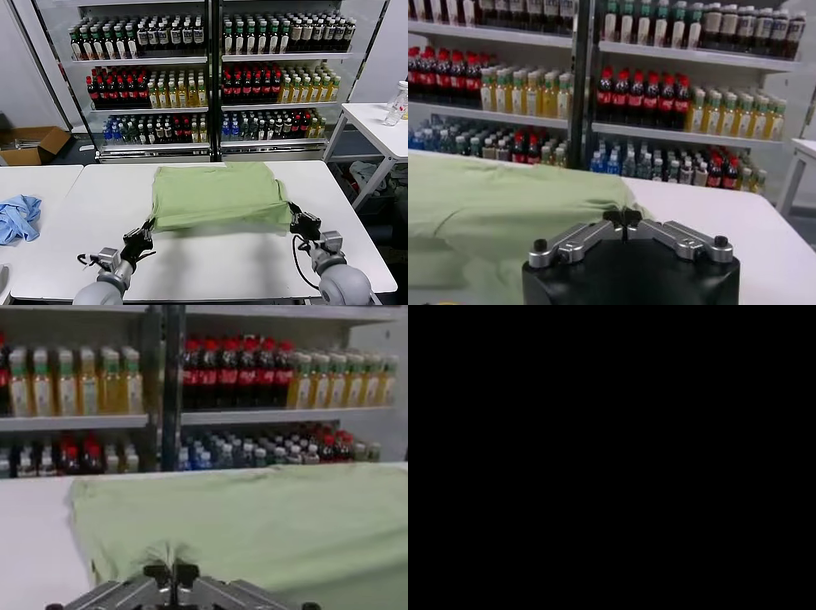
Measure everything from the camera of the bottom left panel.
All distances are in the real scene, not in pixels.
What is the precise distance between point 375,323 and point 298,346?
0.990 feet

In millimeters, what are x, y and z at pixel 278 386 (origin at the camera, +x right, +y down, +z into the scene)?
(258, -254, 1449)

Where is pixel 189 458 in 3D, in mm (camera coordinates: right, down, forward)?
(-60, 3, 1388)

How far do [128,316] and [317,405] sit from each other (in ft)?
2.529

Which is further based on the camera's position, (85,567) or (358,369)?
(358,369)

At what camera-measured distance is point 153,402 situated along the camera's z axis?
3.983 ft

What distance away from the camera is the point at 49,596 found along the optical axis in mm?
324

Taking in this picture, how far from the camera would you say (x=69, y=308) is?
111.9 cm

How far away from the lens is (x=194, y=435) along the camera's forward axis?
1.585m

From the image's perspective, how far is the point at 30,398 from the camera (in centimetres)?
114.2

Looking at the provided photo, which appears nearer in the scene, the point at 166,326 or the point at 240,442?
the point at 166,326

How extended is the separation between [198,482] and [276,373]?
977 millimetres

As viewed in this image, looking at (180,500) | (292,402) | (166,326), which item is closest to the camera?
(180,500)

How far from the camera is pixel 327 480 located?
60.2 centimetres

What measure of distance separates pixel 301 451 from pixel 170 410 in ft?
2.017

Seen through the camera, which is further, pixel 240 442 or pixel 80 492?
pixel 240 442

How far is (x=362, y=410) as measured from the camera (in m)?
1.553

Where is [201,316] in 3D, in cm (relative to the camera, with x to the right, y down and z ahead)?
(-1.6, -54.2, 151.2)

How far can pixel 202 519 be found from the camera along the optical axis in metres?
0.443

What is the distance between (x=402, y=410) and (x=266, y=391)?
1.865 ft

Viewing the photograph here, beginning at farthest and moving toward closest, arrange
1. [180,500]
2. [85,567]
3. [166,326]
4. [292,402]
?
[292,402] → [166,326] → [180,500] → [85,567]

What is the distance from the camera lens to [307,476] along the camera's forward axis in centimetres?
60.7

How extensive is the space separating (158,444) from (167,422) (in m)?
0.073
